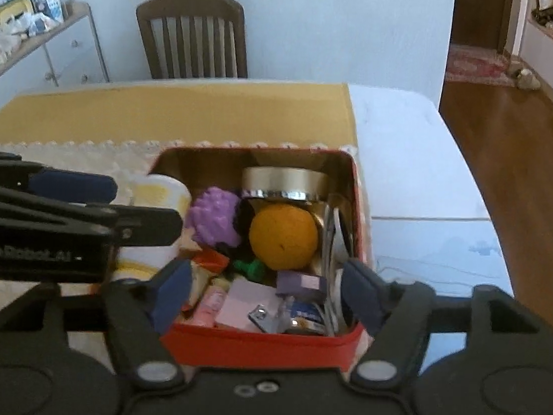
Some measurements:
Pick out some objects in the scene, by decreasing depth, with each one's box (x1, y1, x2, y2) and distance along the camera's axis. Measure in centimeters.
- white cabinet: [55, 50, 105, 88], 119.5 cm
- red box: [150, 148, 370, 372], 36.1 cm
- purple toy: [185, 187, 242, 248], 29.5 cm
- orange fruit: [249, 204, 319, 270], 26.9 cm
- small purple box: [276, 270, 327, 302], 25.7 cm

